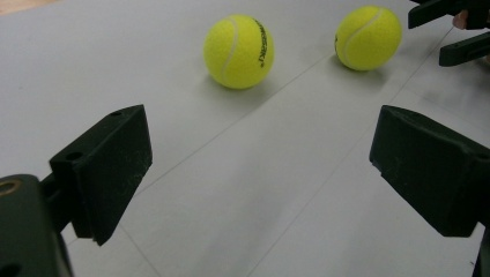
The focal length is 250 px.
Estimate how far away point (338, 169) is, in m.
0.210
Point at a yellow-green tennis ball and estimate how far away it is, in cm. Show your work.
Pixel: (238, 43)
Endpoints: (203, 51), (273, 51)
Span in pixels = 273 − 203 = 70 px
Real span ≈ 6.2 cm
Depth = focal length × real span / span in pixels = 250 × 6.2 / 70 = 22.1 cm
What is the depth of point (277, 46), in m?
0.309
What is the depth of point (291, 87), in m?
0.266
